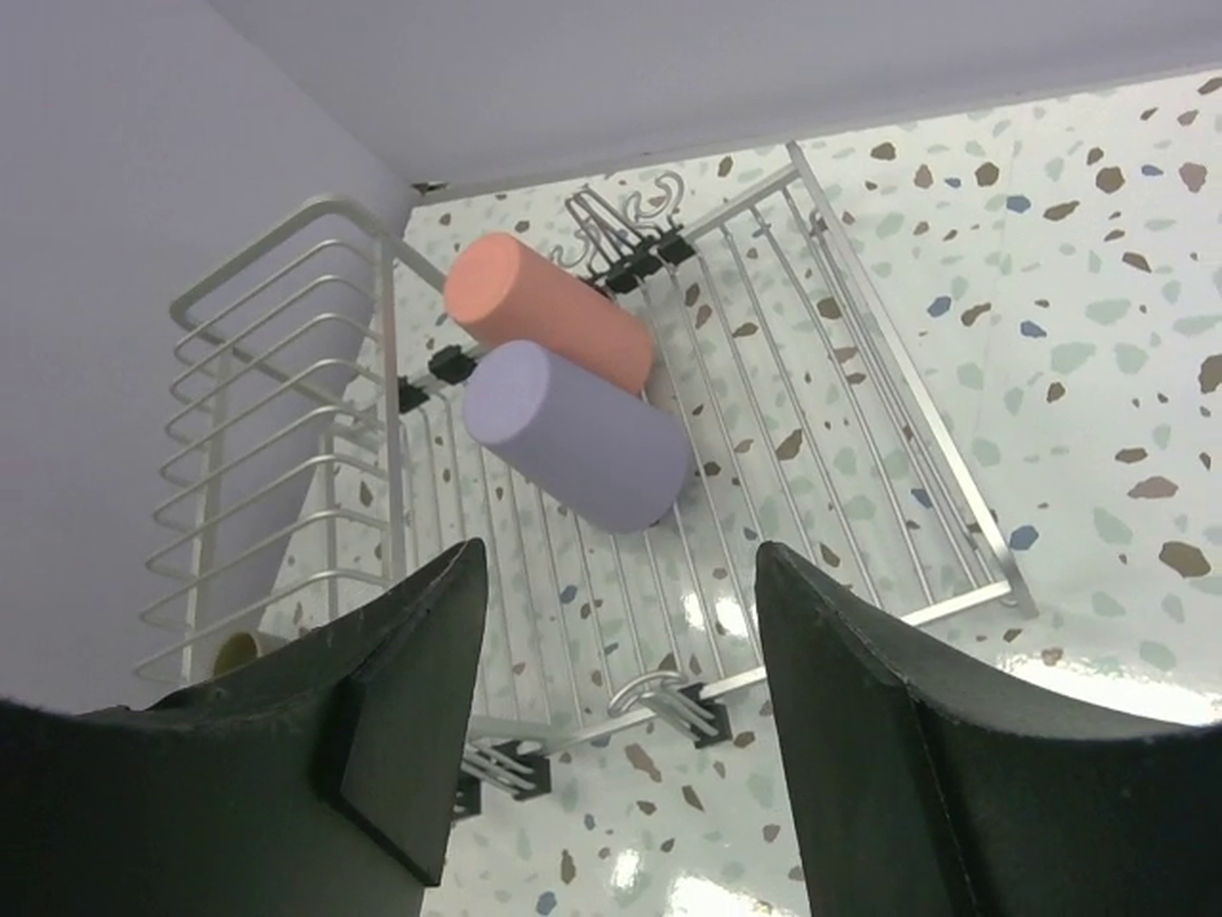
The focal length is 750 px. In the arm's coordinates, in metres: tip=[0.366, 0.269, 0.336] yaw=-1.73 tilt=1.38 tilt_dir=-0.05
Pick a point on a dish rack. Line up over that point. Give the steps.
Dish rack: at (825, 449)
Spot straight below the gripper: (928, 742)
Offset right in the image ≈ -0.030 m
Offset up in the image ≈ 0.180 m
Image right, in the arm's axes = (cos(yaw), sin(yaw)) = (cos(-1.73), sin(-1.73)) = (-0.159, -0.987)
Image up, in the arm's axes = (-sin(yaw), cos(yaw)) = (0.987, -0.159)
Move = offset right × image right + offset up × image up = -0.030 × (-0.159, -0.987) + 0.180 × (0.987, -0.159) = (0.182, 0.001) m
Goal = tip + move = (0.366, 0.269) + (0.182, 0.001) = (0.548, 0.270) m
Distance to move = √(0.182² + 0.001²) = 0.182 m
Lined up before the move (within 0.02 m)? 0.182 ≥ 0.02, so no
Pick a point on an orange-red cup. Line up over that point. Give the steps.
Orange-red cup: at (506, 295)
Spot straight below the gripper: (928, 742)
Offset right in the image ≈ -0.151 m
Offset up in the image ≈ 0.229 m
Image right, in the arm's axes = (cos(yaw), sin(yaw)) = (cos(-1.73), sin(-1.73)) = (-0.159, -0.987)
Image up, in the arm's axes = (-sin(yaw), cos(yaw)) = (0.987, -0.159)
Move = offset right × image right + offset up × image up = -0.151 × (-0.159, -0.987) + 0.229 × (0.987, -0.159) = (0.250, 0.113) m
Goal = tip + move = (0.366, 0.269) + (0.250, 0.113) = (0.616, 0.382) m
Distance to move = √(0.250² + 0.113²) = 0.274 m
Lined up before the move (within 0.02 m)? 0.274 ≥ 0.02, so no
